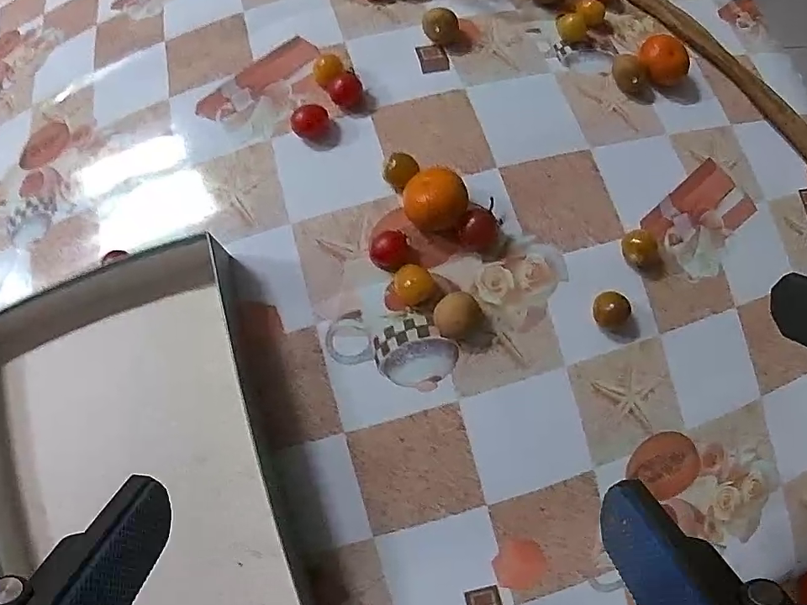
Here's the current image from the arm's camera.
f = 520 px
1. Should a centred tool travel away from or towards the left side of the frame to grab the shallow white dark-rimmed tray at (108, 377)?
towards
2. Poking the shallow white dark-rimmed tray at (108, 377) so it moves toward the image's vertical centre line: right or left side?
left
